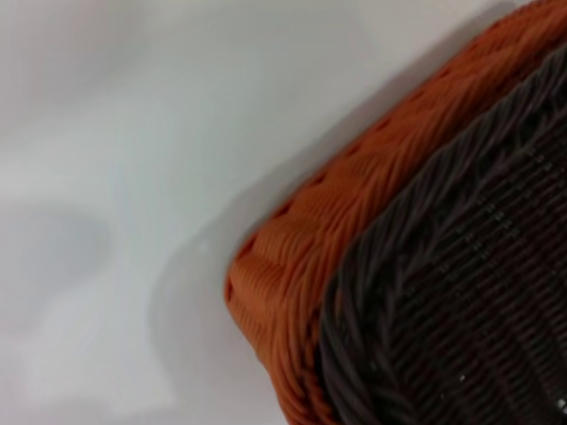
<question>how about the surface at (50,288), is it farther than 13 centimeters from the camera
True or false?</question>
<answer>True</answer>
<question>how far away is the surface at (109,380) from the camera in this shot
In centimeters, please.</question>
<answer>About 24.6 centimeters.</answer>
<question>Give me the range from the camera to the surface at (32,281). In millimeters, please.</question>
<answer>221 millimeters.</answer>
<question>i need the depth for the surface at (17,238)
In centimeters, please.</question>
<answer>It's 21.5 centimeters away.</answer>
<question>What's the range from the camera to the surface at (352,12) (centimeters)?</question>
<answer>26.7 centimeters.</answer>
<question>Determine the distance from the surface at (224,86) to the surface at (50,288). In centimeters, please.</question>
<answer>Roughly 10.7 centimeters in a straight line.</answer>
